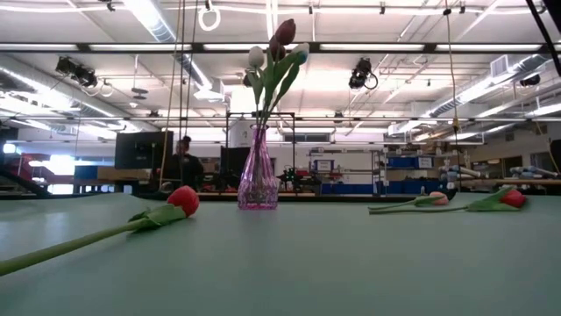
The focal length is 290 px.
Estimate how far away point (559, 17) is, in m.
0.363
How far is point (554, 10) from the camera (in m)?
0.364
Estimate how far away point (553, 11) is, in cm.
36.6
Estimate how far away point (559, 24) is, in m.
0.366
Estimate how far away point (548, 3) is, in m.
0.366
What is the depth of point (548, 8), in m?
0.368
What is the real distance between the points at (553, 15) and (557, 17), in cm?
0.5
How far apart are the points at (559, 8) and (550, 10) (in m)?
0.009
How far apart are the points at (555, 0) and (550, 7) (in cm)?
0.9
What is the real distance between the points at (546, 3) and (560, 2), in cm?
1.4
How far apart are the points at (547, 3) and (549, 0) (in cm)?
0.4
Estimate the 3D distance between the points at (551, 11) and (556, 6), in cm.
0.7
